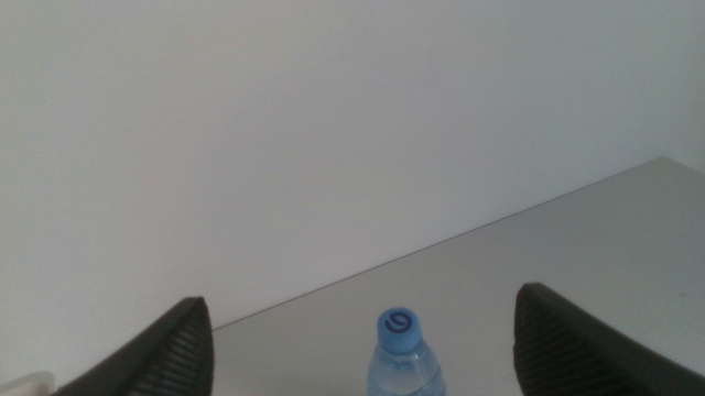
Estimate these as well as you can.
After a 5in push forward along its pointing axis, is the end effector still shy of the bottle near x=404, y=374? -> Yep.
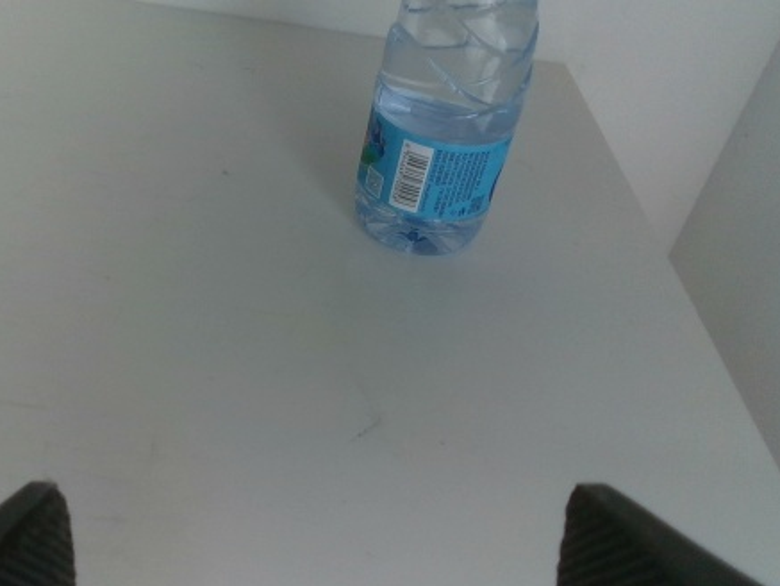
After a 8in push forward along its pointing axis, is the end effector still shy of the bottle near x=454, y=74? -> Yep.
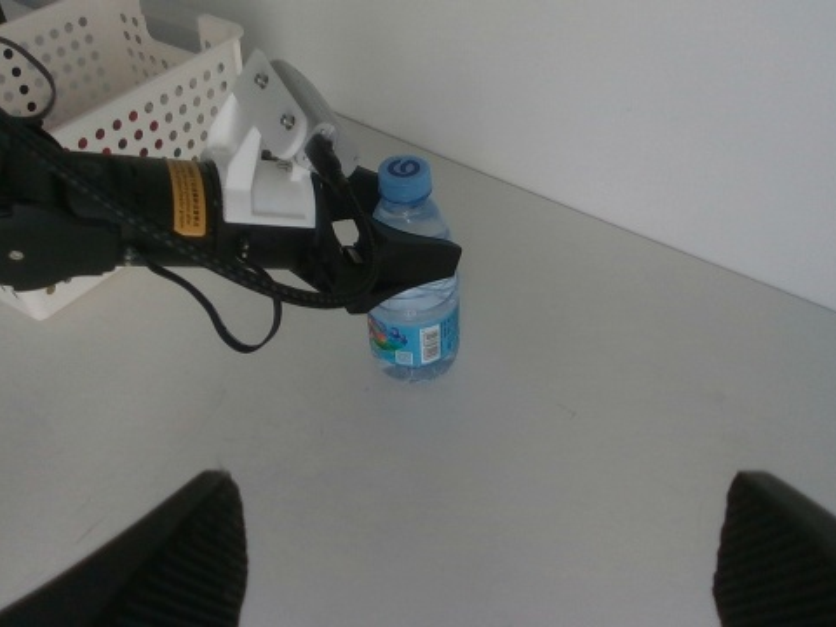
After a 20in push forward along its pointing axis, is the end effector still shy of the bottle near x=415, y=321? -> Nope.
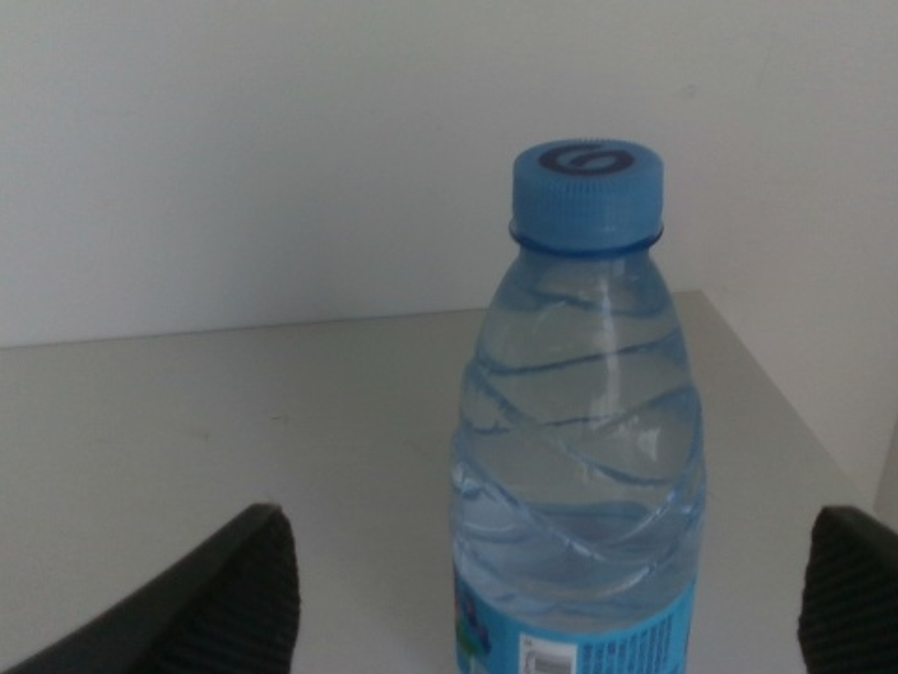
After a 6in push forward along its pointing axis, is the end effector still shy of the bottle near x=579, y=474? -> Nope.
